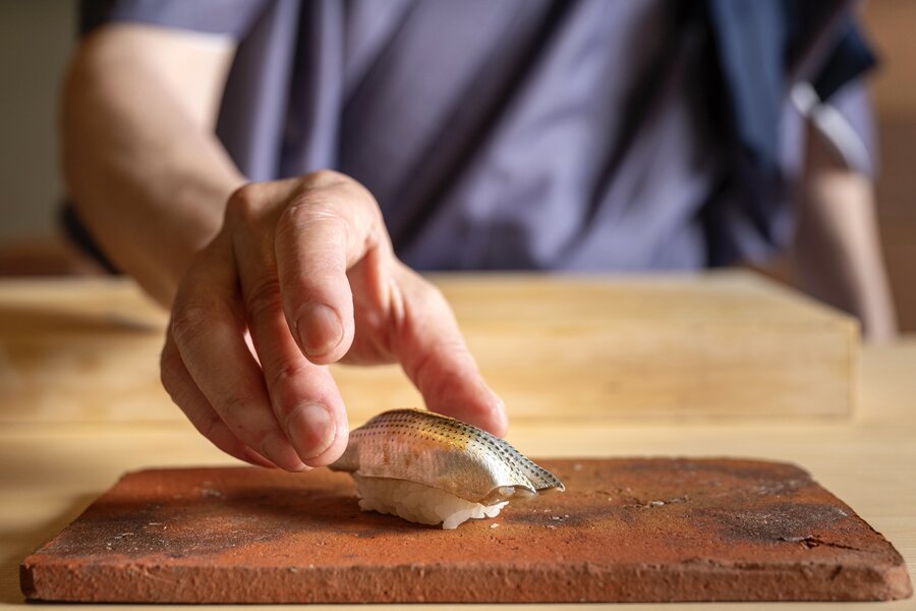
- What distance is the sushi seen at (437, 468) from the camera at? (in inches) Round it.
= 19
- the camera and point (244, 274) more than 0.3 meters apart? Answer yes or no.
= Yes
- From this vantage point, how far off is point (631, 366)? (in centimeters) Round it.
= 67
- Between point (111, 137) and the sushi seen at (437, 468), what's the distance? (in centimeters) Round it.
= 30
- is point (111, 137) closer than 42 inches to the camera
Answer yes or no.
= Yes
